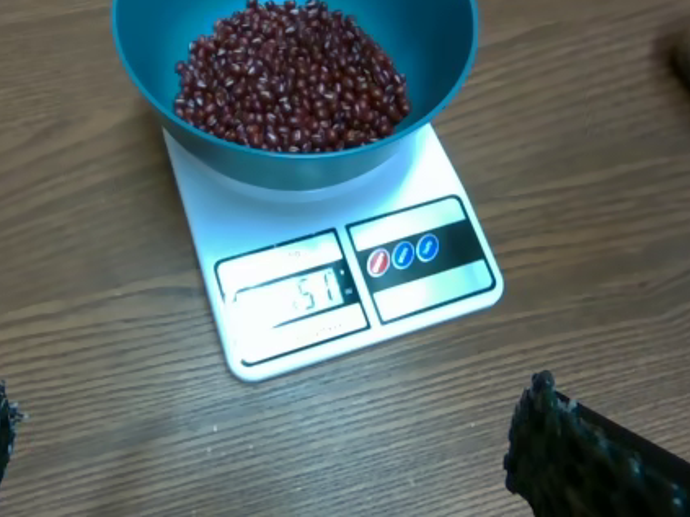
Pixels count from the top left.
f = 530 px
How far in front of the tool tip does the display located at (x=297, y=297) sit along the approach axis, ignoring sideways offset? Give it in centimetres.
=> 15.7
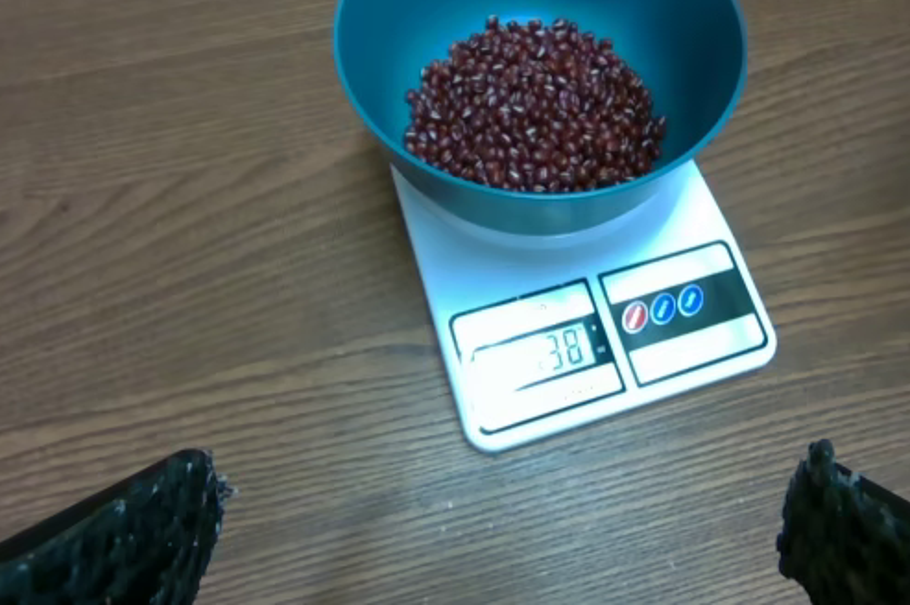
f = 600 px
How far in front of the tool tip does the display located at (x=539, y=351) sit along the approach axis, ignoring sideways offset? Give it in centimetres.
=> 15.9
